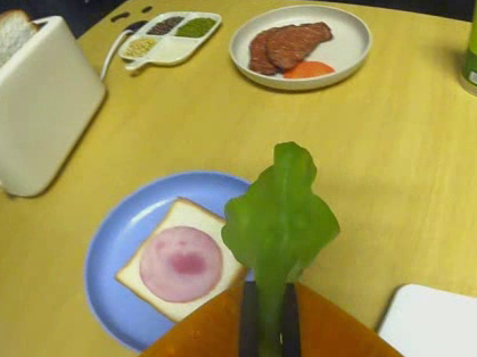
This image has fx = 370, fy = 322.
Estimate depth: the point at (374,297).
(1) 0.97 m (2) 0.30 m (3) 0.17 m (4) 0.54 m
2
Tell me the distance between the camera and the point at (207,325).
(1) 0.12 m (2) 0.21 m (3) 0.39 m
1
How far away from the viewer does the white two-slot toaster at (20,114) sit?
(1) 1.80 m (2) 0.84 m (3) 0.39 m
3
